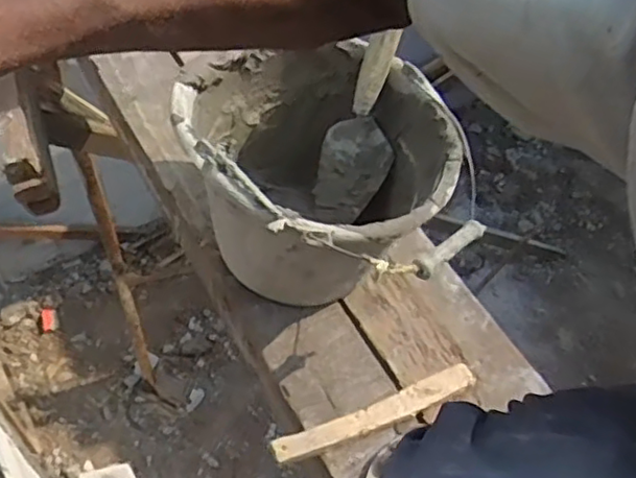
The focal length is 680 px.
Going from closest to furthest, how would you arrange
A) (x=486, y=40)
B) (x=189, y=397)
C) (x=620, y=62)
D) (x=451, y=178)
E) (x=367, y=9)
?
(x=620, y=62) < (x=486, y=40) < (x=367, y=9) < (x=451, y=178) < (x=189, y=397)

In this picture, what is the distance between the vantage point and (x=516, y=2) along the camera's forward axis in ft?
0.96

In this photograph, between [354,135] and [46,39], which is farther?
[354,135]

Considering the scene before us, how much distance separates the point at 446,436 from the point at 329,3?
0.22 metres

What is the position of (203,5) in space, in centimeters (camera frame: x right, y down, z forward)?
(-5.2, -10.6, 31.0)

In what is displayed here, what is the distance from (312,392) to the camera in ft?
2.37

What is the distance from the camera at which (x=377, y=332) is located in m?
0.77

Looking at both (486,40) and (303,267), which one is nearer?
(486,40)

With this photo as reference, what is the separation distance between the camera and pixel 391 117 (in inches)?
30.10

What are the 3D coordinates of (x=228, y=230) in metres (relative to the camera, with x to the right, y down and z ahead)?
(-0.092, -0.009, 0.696)

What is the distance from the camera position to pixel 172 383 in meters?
2.82

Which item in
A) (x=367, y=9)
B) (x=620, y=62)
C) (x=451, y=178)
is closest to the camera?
(x=620, y=62)

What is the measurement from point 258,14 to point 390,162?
1.510 ft

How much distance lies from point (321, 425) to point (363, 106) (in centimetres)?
33.7

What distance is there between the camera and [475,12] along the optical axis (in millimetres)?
310

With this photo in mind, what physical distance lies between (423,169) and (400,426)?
269mm

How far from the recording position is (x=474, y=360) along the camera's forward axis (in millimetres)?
773

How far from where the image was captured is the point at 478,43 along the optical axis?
0.32 meters

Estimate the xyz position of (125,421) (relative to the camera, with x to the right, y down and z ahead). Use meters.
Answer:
(-0.773, 0.733, 2.742)

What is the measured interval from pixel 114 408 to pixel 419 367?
2289 mm

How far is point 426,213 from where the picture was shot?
0.62 metres

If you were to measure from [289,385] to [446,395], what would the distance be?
0.542 feet

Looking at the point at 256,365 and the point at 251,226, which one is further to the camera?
the point at 256,365
